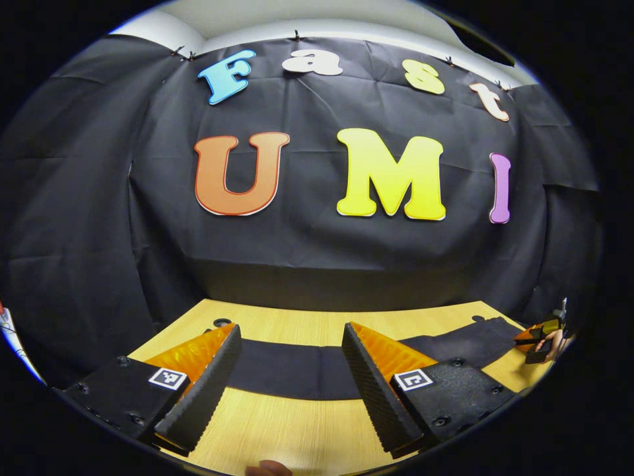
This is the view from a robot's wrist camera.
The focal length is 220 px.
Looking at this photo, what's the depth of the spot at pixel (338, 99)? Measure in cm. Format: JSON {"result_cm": 53.5}
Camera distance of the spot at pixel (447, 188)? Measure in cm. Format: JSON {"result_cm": 56.5}
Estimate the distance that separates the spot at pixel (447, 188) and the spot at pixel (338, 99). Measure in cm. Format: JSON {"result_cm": 46.6}
